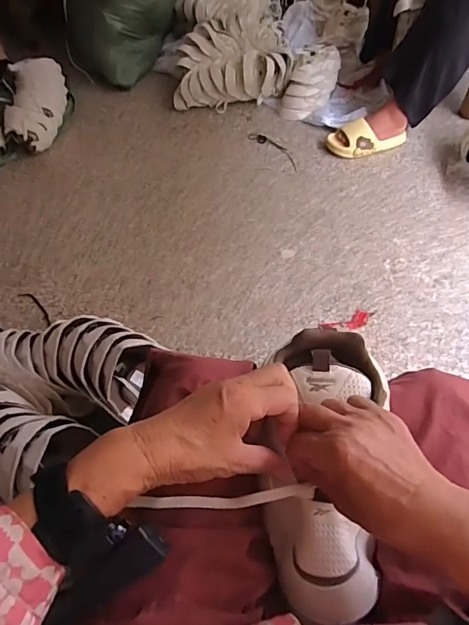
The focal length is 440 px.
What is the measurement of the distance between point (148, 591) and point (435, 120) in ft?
5.064

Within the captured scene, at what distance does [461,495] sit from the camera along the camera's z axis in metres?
0.275

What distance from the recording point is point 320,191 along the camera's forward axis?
4.057 feet

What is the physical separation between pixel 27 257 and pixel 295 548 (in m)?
1.005

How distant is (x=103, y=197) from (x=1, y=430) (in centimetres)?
73.9

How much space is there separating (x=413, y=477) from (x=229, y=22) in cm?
167.9

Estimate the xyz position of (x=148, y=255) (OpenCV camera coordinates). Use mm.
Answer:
(-220, -146, 1115)

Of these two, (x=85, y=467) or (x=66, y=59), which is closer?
(x=85, y=467)

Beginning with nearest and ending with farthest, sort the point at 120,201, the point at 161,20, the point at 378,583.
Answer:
the point at 378,583 < the point at 120,201 < the point at 161,20

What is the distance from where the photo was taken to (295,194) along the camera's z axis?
1229 mm

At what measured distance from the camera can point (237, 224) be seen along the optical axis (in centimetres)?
116.6

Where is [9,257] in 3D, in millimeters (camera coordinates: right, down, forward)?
(-571, -140, 1107)

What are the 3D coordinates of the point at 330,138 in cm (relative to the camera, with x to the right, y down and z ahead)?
(29.2, -53.3, 133.4)

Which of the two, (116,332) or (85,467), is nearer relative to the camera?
(85,467)

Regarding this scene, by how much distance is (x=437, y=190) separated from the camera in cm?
123.3

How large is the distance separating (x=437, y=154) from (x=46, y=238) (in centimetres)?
115.9

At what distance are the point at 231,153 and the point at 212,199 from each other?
214 millimetres

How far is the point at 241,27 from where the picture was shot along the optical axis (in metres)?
1.517

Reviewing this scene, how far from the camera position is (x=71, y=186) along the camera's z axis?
125.3 centimetres

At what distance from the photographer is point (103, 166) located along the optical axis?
4.325ft

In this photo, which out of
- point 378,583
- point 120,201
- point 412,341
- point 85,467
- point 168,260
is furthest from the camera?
point 120,201

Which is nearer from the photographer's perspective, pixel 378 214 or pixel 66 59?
pixel 378 214

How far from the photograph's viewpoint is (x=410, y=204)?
1.204 m
